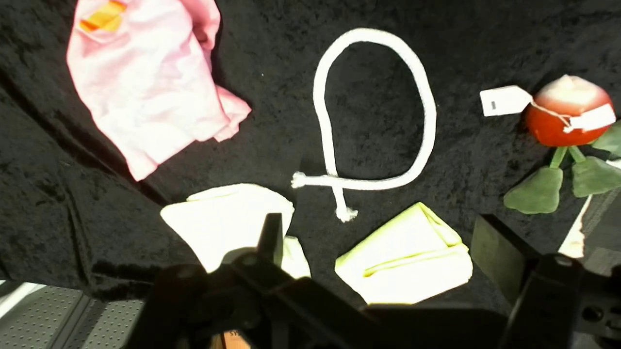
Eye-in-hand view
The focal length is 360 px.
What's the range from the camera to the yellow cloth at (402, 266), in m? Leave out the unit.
0.531
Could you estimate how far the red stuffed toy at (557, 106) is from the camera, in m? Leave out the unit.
0.373
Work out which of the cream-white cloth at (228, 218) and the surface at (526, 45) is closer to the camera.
surface at (526, 45)
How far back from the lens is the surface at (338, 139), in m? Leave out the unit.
0.471
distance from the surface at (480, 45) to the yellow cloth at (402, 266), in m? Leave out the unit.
0.316
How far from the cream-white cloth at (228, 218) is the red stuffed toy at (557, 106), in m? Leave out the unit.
0.438
